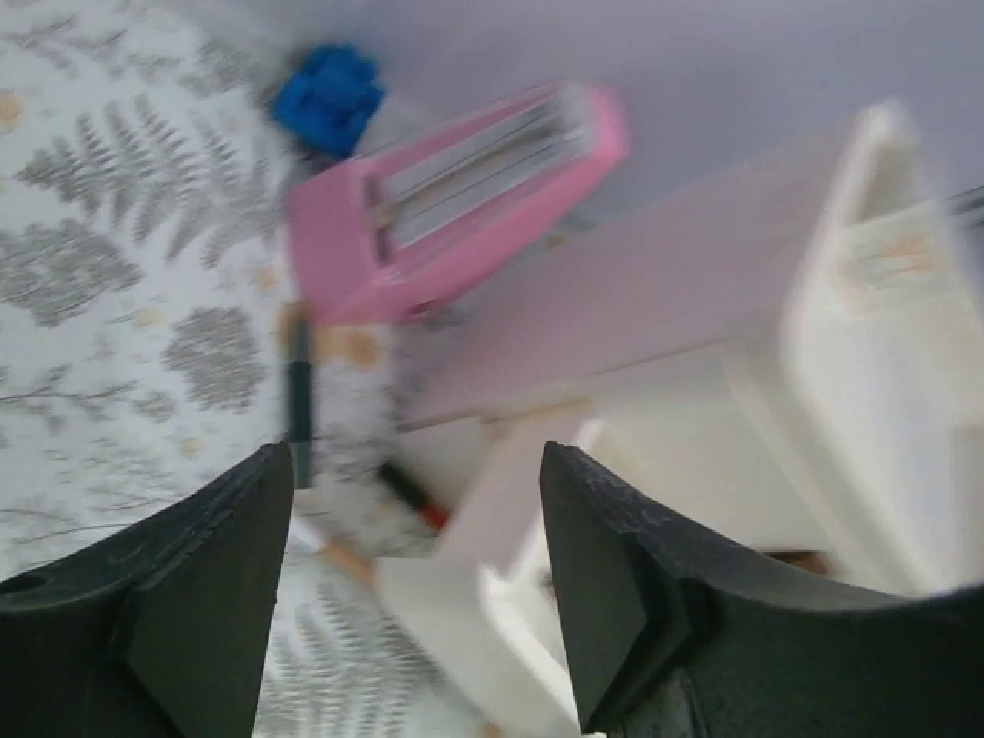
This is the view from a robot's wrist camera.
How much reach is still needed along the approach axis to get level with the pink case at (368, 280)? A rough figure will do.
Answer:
20cm
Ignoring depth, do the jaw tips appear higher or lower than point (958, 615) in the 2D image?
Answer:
higher
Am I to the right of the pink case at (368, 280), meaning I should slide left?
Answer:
yes
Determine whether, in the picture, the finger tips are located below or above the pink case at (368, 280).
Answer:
below
